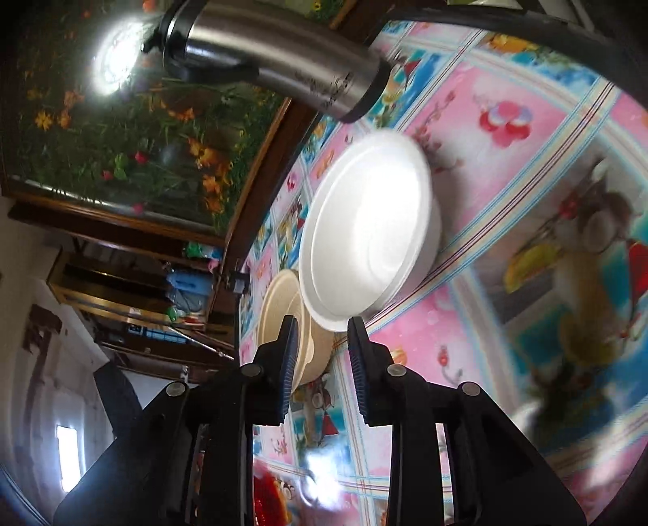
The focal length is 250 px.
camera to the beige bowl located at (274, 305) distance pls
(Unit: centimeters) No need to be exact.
32 cm.

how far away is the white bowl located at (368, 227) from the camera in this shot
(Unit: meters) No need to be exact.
0.22 m.

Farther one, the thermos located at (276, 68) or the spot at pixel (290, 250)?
The spot at pixel (290, 250).

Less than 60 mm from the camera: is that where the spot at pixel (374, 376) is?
No.

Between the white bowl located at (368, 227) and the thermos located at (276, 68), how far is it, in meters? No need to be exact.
0.23 m.

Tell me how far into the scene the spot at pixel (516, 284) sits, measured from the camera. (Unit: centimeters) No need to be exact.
11 cm.

